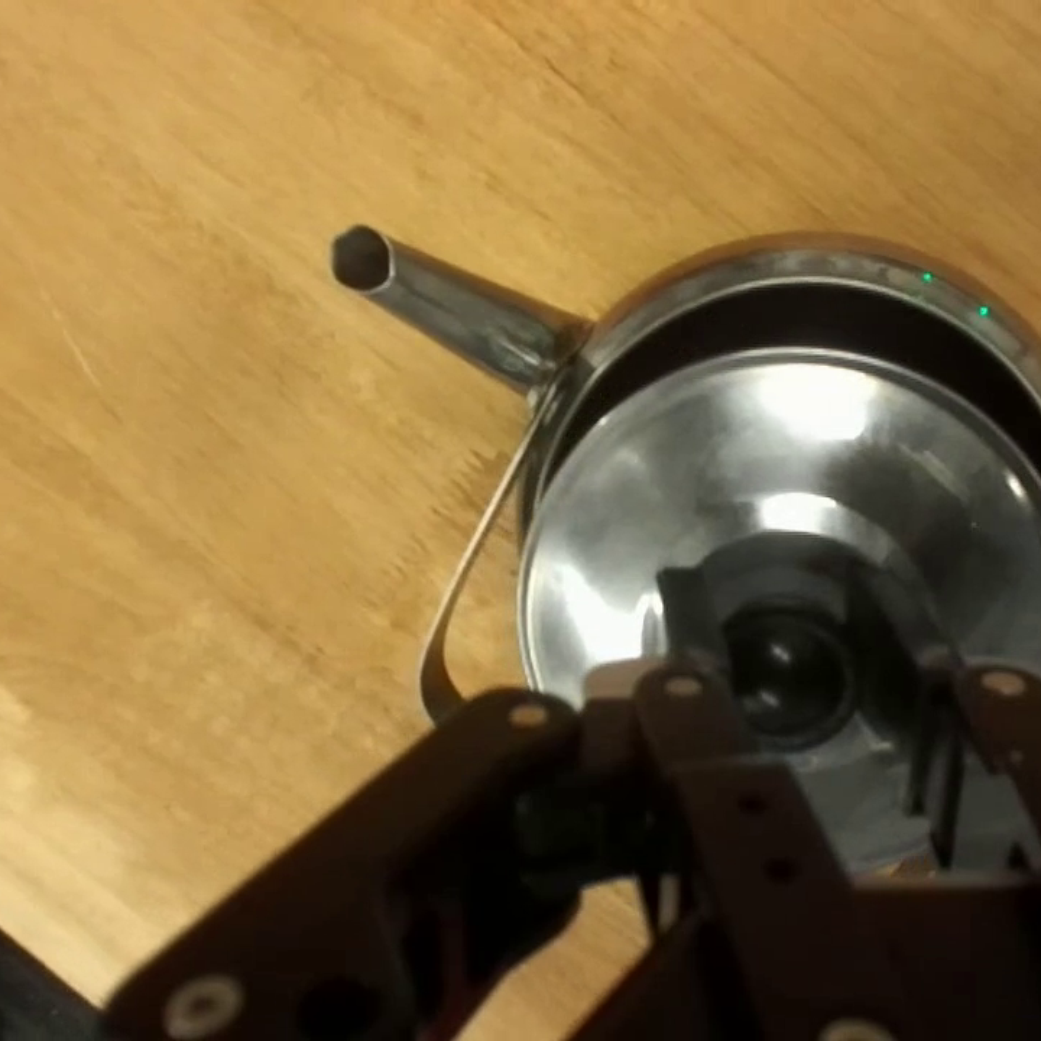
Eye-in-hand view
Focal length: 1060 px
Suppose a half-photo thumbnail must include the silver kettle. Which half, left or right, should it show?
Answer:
Right.
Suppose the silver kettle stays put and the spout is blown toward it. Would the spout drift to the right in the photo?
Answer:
Yes.
